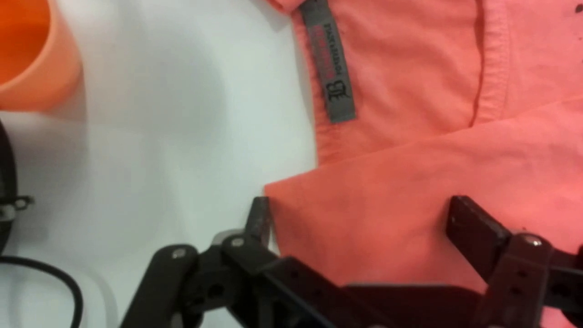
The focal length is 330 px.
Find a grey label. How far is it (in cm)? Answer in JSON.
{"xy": [326, 49], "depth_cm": 15.0}
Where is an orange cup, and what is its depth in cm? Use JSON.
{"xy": [39, 89], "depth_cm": 12.7}
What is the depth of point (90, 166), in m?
0.16
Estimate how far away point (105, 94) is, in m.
0.16
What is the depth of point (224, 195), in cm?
16.3
